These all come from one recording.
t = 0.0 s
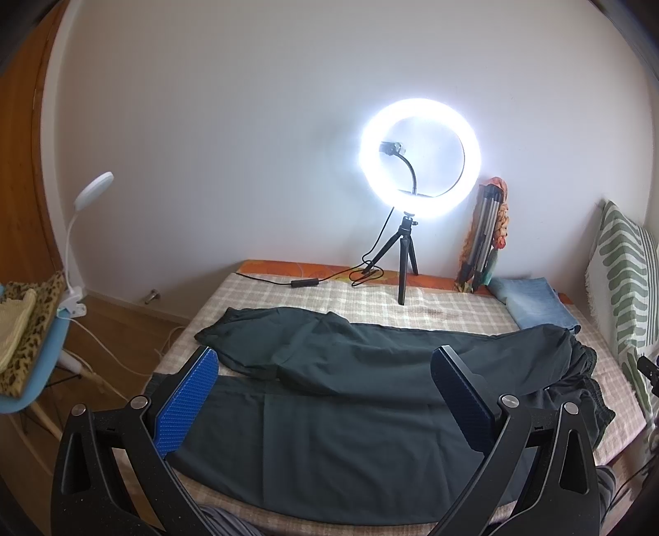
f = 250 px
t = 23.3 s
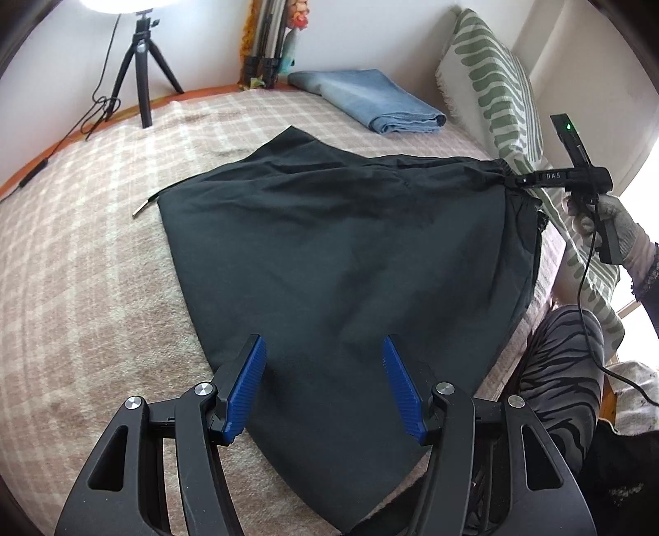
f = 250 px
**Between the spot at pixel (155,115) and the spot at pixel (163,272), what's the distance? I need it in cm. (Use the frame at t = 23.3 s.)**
Approx. 31 cm

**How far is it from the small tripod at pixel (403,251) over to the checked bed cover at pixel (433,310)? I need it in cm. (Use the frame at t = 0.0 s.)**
Approx. 15 cm

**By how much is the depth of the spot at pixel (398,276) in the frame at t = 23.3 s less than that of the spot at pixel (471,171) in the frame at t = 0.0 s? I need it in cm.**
22 cm

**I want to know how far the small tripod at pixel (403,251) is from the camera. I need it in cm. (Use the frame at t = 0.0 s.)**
Approx. 53 cm

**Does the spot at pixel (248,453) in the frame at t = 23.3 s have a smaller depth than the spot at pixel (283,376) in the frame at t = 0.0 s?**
Yes

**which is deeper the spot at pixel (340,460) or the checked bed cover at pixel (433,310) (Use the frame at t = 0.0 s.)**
The checked bed cover at pixel (433,310)

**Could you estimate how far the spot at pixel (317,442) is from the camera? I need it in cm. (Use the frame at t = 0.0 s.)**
Approx. 26 cm

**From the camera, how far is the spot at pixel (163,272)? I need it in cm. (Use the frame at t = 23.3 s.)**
Approx. 16 cm

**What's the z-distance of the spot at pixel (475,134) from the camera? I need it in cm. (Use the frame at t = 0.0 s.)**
Approx. 46 cm

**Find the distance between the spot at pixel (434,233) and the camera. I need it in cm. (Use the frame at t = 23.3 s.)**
Approx. 24 cm

